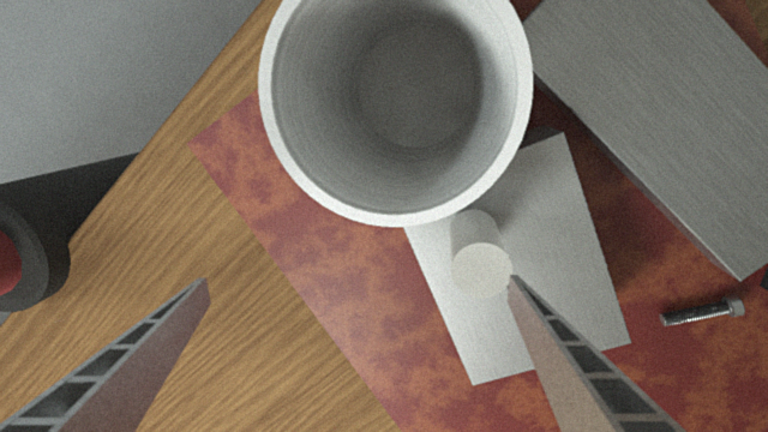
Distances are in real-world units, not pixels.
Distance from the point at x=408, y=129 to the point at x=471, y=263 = 0.104m
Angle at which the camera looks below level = 71°
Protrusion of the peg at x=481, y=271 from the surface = 0.048m
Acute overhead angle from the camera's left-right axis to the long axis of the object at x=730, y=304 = 19°
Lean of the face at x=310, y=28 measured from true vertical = 0°
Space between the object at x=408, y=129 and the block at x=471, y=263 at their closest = 0.009m
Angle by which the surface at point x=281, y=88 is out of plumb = 0°
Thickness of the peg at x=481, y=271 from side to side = 0.025m
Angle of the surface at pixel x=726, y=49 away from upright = 90°
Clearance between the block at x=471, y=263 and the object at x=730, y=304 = 0.031m
